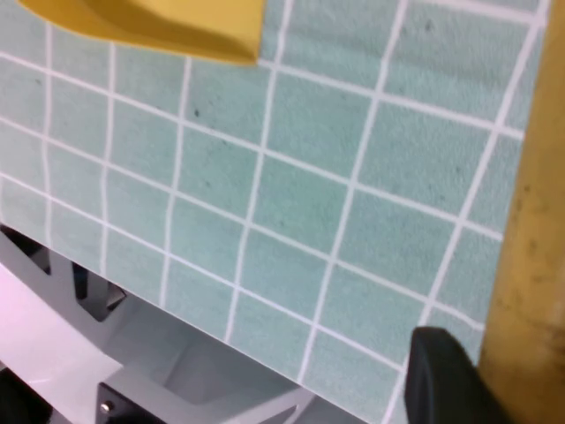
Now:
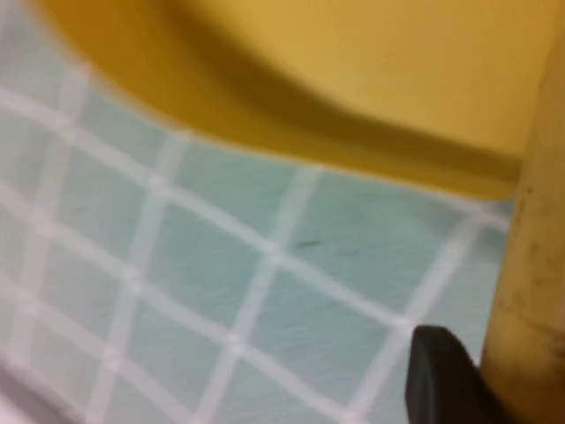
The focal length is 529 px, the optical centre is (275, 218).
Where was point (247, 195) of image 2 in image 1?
[160, 83]
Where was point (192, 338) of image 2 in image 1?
[144, 194]
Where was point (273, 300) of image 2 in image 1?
[186, 152]
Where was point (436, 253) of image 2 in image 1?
[265, 93]
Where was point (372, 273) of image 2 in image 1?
[235, 117]
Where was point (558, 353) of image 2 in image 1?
on the gripper
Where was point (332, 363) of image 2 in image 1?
[225, 186]
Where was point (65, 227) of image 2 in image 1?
[58, 135]
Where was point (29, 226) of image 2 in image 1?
[36, 140]
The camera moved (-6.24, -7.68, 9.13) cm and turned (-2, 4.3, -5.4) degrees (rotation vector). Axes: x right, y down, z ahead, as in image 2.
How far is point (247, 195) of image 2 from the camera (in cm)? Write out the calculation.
Same point in image 1: (160, 83)
Lens distortion: small
With the camera's turn undone = (160, 83) rotated by (2, -4.3, 5.4) degrees = (131, 48)
Disparity in y = 48 - 195 = -147 px
Pixels from centre = 48 - 218 = -170 px
Depth = (focal length * move down - pixels from centre * move ahead) / disparity = (529 * (-7.68) - (-170) * 9.13) / (-147) = (-4062.72 - (-1552.1)) / (-147) = -2510.62 / (-147) = 17.1 cm
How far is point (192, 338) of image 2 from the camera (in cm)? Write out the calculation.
Same point in image 1: (144, 194)
Lens distortion: small
With the camera's turn undone = (144, 194) rotated by (2, -4.3, 5.4) degrees = (104, 160)
Disparity in y = 160 - 338 = -178 px
Pixels from centre = 160 - 218 = -58 px
Depth = (focal length * move down - pixels from centre * move ahead) / disparity = (529 * (-7.68) - (-58) * 9.13) / (-178) = (-4062.72 - (-529.54)) / (-178) = -3533.18 / (-178) = 19.8 cm
